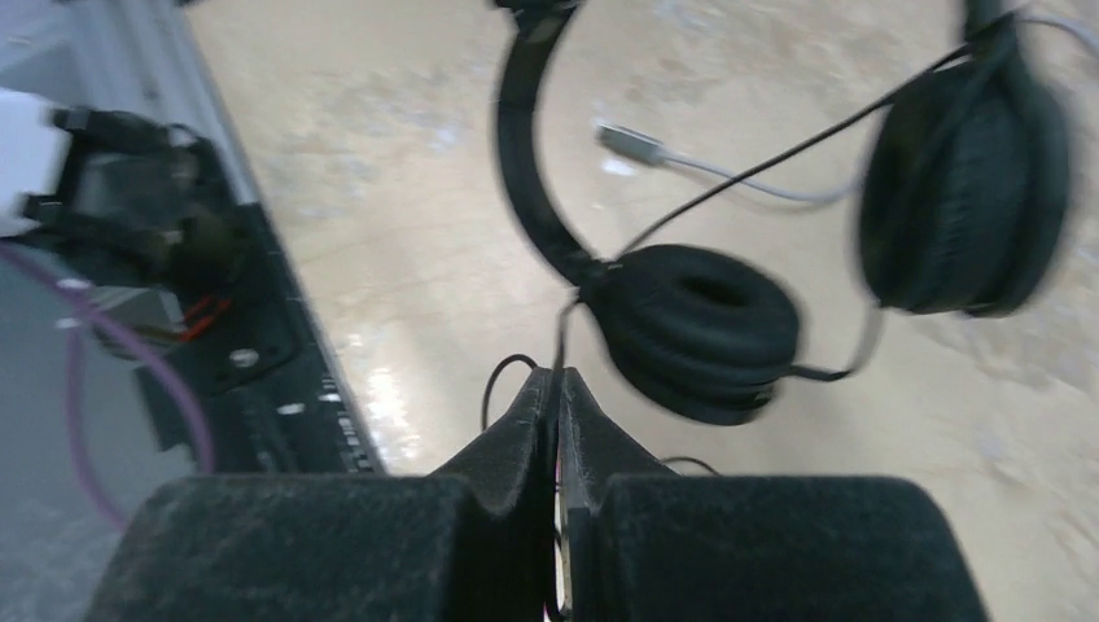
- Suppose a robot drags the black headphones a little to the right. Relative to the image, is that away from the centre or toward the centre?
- Away from the centre
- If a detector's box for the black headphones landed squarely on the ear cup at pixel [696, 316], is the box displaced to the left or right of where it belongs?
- Left
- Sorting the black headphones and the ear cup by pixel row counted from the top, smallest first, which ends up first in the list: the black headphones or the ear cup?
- The black headphones
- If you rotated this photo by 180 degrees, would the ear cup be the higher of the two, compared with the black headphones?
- Yes
